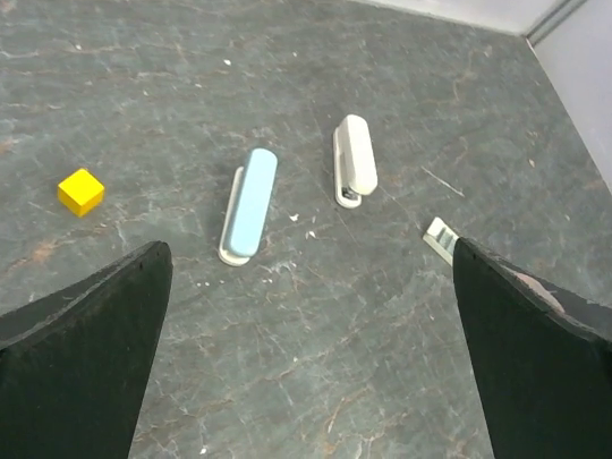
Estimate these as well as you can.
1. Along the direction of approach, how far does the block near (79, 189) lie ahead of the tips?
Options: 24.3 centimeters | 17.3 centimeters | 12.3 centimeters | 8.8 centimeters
17.3 centimeters
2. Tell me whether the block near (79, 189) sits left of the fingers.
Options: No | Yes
Yes
